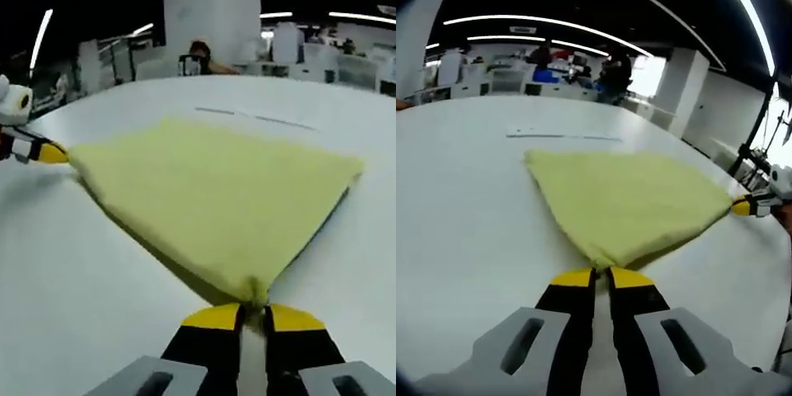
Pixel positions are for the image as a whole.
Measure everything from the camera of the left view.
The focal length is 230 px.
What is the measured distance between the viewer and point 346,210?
16.7cm

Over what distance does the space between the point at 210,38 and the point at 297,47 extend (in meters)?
1.202

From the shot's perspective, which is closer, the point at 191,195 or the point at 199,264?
the point at 199,264

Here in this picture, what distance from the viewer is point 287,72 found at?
2.058 m

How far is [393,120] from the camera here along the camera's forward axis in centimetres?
35.0

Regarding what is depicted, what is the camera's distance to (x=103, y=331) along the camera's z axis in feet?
0.370

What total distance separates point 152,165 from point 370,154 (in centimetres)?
27.9

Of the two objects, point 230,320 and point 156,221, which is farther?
point 156,221

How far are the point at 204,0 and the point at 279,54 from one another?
1.405 m

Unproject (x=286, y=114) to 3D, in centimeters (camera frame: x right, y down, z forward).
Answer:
(16.8, -16.6, 41.0)

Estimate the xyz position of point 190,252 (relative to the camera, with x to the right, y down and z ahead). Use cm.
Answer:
(-0.5, 3.5, 14.8)

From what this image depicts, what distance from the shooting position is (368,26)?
10.657 feet

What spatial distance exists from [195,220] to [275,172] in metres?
0.090

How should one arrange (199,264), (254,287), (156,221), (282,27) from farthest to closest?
1. (282,27)
2. (156,221)
3. (199,264)
4. (254,287)

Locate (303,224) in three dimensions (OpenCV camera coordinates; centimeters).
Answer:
(7.1, 1.9, 14.7)

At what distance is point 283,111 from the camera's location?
0.427m

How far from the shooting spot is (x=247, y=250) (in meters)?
0.136

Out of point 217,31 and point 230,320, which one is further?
point 217,31

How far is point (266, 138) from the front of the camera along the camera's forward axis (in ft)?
1.053

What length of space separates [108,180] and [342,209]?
23.8cm

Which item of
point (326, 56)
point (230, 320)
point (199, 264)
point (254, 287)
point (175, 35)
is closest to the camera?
point (230, 320)

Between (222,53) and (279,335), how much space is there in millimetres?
3218

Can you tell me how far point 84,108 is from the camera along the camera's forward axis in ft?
3.156
